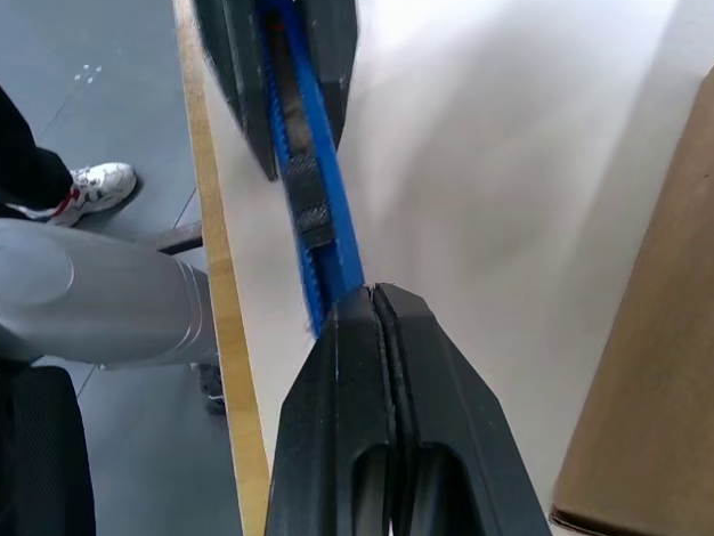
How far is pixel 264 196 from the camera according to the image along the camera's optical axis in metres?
0.12

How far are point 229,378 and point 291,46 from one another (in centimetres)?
8.6

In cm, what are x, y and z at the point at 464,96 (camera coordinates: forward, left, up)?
(14.2, -3.4, 5.5)

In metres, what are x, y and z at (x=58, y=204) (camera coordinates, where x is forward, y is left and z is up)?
(0.837, 0.575, 0.122)

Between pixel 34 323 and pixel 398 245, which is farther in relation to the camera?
pixel 34 323

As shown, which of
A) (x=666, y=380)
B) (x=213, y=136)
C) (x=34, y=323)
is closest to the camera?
(x=666, y=380)

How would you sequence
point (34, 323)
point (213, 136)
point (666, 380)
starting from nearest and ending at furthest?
point (666, 380)
point (213, 136)
point (34, 323)

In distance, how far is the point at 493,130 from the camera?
13.7cm

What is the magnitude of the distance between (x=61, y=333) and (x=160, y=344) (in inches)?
3.20

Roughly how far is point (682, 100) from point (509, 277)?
8.1 centimetres

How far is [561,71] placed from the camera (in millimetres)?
144

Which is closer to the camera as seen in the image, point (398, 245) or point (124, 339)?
point (398, 245)

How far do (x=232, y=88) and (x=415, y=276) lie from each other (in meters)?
0.07

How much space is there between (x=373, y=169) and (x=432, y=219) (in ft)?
0.07

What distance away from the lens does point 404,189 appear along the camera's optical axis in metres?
0.13

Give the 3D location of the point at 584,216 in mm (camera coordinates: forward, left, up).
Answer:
(126, -64, 15)

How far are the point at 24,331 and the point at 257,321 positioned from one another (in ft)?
0.73

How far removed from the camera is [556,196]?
0.422 feet

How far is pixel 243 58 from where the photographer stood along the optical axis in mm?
103

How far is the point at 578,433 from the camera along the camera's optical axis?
0.345ft

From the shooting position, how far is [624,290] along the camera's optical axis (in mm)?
117

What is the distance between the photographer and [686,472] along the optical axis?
80 millimetres

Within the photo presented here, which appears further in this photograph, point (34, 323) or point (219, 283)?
point (34, 323)
